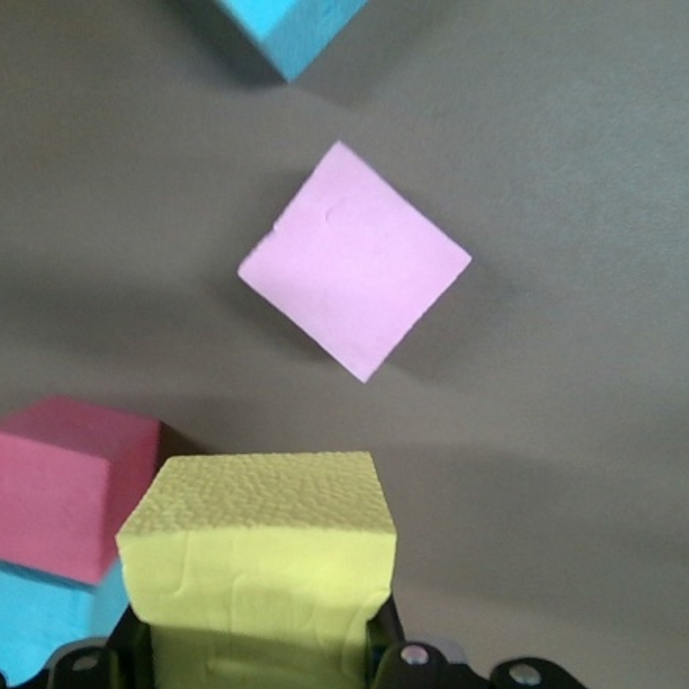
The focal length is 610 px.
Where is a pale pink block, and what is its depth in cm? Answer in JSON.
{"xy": [353, 265], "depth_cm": 21.7}
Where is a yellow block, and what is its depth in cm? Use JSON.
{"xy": [259, 556], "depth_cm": 12.3}
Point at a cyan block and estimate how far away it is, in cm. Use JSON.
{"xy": [28, 611], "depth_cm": 27.1}
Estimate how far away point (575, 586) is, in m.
0.292
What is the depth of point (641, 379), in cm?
26.7
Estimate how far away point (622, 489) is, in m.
0.278
